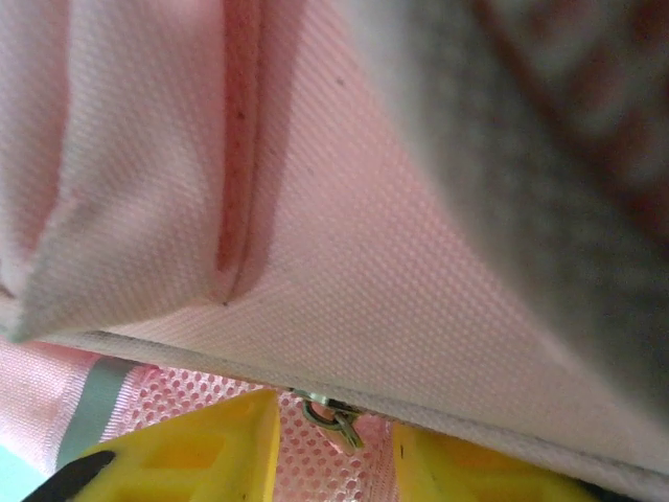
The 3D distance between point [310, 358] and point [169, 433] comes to three centimetres.
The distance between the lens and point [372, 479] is ten centimetres.
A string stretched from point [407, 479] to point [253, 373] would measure three centimetres.
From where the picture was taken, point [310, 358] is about seven centimetres away.
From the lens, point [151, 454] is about seven centimetres away.
